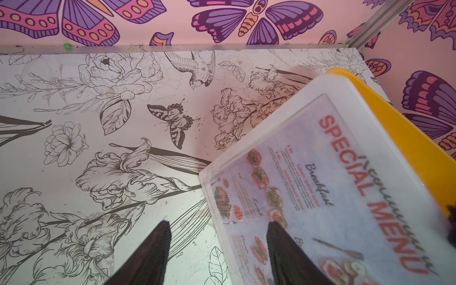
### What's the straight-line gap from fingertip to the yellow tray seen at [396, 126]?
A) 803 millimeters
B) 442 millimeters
B

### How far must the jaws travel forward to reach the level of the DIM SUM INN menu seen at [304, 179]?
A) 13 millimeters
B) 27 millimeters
B

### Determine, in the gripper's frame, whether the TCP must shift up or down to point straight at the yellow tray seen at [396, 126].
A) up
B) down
B

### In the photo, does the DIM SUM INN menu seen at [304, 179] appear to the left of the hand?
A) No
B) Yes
A

